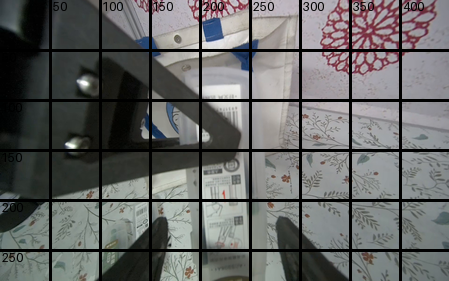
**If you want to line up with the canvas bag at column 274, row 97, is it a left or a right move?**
Right, that's it.

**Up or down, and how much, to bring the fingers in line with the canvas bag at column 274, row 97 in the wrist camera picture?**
Just 0.8 inches up.

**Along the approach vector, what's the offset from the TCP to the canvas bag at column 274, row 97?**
8.9 inches or so.

